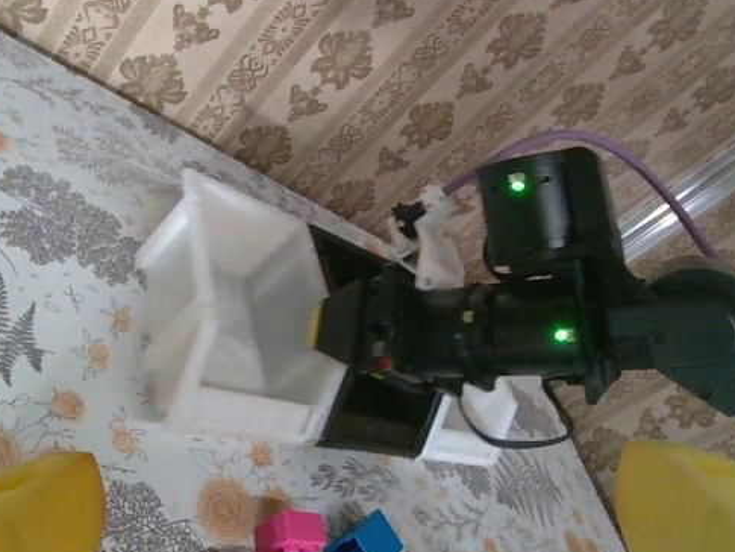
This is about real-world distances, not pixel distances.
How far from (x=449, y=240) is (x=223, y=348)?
0.191 metres

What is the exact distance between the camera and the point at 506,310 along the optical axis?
33.4 cm

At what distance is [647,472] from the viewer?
3.38 inches

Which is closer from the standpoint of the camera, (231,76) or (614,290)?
(614,290)

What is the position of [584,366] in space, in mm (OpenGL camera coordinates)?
(113, -47, -314)

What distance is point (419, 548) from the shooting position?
0.482 metres

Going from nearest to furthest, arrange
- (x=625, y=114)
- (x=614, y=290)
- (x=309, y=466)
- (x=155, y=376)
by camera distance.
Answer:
(x=614, y=290), (x=155, y=376), (x=309, y=466), (x=625, y=114)

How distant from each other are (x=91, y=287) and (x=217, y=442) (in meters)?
0.136

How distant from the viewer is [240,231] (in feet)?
1.522

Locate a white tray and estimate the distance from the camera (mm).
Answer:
(237, 335), 474 mm

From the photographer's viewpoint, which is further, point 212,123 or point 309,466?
point 212,123

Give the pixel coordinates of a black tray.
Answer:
(381, 417)

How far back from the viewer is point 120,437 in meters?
0.347

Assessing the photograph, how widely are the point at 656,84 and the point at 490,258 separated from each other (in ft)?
1.790

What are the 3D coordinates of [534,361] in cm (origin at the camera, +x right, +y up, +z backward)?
(9.1, -4.7, -32.9)

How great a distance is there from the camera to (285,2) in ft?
1.802

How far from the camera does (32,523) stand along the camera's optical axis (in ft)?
0.246

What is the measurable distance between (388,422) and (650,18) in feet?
1.827

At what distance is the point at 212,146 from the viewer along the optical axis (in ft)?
2.114
